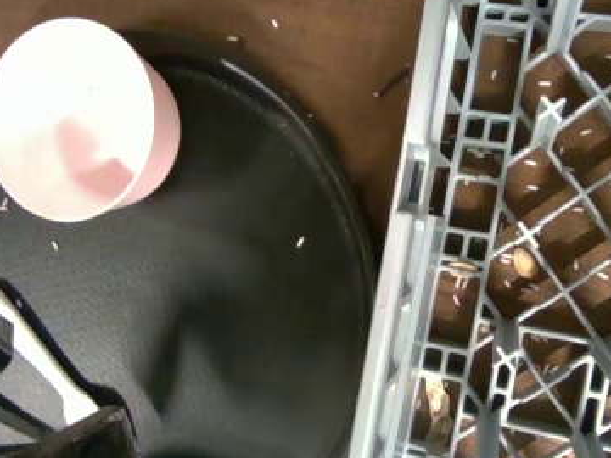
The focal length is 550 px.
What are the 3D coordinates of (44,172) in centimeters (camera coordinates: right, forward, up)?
(-16.6, 38.8, 3.7)

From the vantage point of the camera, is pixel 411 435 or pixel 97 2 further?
pixel 97 2

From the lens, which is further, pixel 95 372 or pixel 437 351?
pixel 95 372

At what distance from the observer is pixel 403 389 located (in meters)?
0.283

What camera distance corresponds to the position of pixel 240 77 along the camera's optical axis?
1.171ft

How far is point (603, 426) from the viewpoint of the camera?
275 millimetres

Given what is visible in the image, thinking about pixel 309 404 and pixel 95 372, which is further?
pixel 95 372

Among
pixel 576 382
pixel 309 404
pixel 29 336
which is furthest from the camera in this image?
pixel 29 336

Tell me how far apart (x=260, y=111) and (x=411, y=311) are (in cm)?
16.7

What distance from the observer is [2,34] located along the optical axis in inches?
17.17

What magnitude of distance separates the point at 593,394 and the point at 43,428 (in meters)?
0.323

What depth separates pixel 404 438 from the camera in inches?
12.06

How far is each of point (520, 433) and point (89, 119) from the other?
340mm

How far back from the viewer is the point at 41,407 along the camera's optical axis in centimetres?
42.0

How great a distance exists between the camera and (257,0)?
1.199ft

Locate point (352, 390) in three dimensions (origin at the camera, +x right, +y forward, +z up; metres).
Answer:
(0.029, 0.338, -0.100)

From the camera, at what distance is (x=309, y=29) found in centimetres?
35.2

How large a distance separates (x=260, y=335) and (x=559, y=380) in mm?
184

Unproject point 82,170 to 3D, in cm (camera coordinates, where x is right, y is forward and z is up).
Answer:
(-14.7, 39.9, 3.9)

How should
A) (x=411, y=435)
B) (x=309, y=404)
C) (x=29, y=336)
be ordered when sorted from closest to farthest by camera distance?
(x=411, y=435), (x=309, y=404), (x=29, y=336)

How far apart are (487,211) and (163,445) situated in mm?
264

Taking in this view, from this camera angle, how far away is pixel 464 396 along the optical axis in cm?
30.1

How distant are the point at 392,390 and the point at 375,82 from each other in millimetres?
184
